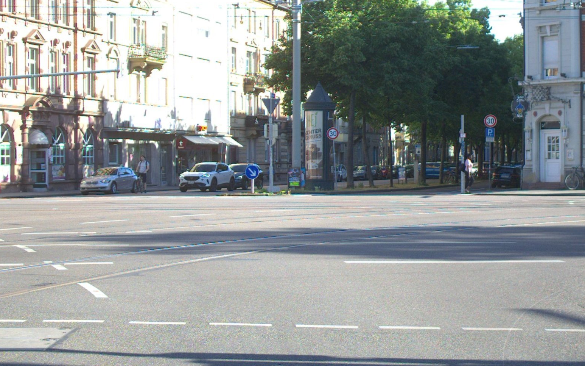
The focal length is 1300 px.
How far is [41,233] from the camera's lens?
74.6 feet

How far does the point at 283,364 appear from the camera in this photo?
356 inches

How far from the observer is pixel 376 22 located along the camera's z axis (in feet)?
229

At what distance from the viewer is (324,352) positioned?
9.54 m

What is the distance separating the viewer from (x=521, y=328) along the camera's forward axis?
1110 centimetres

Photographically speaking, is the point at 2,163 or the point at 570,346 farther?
the point at 2,163

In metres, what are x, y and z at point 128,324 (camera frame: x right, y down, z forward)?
(-1.36, 1.16, 10.77)

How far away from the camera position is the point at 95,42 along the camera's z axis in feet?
244

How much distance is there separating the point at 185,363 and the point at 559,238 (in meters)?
13.5

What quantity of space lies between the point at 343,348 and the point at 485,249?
9.65m

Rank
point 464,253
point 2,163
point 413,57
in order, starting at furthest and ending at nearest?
1. point 413,57
2. point 2,163
3. point 464,253

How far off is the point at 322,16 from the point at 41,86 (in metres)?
15.2

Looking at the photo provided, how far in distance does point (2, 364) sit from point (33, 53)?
60.5m

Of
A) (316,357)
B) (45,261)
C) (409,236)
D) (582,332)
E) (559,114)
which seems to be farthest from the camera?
(559,114)

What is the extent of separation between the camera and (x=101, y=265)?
16.2m

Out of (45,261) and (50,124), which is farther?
(50,124)

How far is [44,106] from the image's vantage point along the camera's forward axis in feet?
222

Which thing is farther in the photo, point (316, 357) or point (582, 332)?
point (582, 332)

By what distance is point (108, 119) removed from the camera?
248 ft

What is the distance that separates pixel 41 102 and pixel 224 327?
58.6 meters

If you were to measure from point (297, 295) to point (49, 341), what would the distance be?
12.7ft

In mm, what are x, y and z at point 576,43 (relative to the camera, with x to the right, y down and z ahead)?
(12675, -6174, 57875)

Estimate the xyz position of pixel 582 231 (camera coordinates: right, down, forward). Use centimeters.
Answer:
(520, 86, 2321)
